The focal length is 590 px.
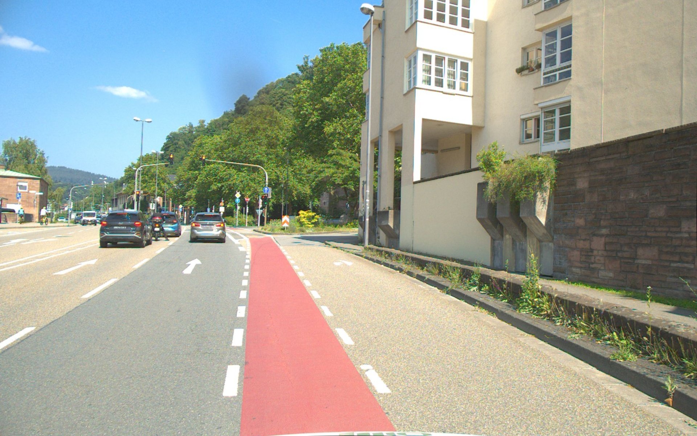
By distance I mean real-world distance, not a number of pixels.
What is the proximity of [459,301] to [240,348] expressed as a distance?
5.19 metres

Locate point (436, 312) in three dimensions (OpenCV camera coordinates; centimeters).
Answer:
(135, 153, 960)

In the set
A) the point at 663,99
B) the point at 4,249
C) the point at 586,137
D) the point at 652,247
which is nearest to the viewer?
the point at 652,247

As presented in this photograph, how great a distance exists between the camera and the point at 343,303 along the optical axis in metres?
10.3

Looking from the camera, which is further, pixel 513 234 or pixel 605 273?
pixel 513 234

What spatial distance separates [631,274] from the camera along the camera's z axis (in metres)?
11.9

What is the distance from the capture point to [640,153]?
1180cm

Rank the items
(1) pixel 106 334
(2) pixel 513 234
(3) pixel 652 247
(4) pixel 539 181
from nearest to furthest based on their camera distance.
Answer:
(1) pixel 106 334 < (3) pixel 652 247 < (4) pixel 539 181 < (2) pixel 513 234

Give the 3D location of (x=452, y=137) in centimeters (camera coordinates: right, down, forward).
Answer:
(496, -369, 2971)

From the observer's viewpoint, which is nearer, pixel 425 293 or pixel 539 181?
pixel 425 293

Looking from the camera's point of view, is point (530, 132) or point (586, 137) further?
point (530, 132)

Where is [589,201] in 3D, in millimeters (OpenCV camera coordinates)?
(5356, -274, 13337)

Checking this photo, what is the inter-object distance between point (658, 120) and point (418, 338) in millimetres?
13639

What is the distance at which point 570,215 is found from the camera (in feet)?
45.7

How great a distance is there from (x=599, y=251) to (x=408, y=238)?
12.3m

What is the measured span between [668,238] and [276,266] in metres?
10.9

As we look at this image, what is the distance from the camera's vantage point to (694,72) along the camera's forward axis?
1660 cm

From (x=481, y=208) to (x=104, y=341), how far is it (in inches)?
486

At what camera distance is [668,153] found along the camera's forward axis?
1103 cm

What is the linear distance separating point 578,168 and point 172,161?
145 feet

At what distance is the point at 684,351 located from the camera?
18.6ft

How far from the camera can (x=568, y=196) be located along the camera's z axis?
13.9 m

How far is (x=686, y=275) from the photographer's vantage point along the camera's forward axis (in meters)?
10.5
